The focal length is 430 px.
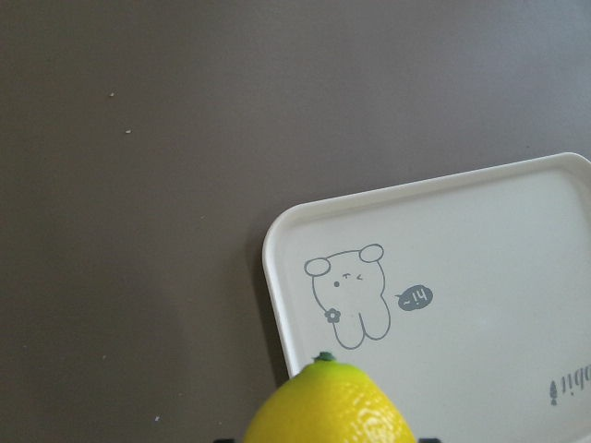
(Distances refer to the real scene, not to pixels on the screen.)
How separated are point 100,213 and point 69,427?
0.118 meters

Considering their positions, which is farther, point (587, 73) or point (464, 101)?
point (587, 73)

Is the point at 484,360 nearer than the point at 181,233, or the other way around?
the point at 181,233

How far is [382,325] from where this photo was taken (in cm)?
29.1

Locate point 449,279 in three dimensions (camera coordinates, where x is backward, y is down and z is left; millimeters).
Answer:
(-314, 40, -112)

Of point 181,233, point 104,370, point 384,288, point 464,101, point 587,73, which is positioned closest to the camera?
point 104,370

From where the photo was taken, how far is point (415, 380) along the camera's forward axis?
11.41 inches

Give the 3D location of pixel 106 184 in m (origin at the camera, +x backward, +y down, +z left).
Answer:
(-0.259, -0.024, 0.114)

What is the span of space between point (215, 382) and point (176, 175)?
12.9 centimetres

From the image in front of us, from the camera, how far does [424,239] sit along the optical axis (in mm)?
315

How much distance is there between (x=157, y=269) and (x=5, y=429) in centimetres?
11.0

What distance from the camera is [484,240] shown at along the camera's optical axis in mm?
331

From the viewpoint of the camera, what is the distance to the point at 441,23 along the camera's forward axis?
1.203ft

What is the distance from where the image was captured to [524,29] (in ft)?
1.300

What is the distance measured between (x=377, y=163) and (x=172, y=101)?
0.150 meters

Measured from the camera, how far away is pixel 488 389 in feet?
0.999

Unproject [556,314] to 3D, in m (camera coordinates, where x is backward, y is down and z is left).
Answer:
(-0.337, 0.071, -0.205)

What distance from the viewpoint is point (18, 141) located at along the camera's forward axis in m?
0.249

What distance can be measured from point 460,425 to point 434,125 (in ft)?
0.726

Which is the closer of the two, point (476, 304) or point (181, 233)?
point (181, 233)

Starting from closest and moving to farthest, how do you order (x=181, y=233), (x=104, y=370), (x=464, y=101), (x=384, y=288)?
1. (x=104, y=370)
2. (x=181, y=233)
3. (x=384, y=288)
4. (x=464, y=101)

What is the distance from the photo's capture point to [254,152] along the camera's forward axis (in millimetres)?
291

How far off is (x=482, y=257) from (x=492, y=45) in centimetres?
19.4
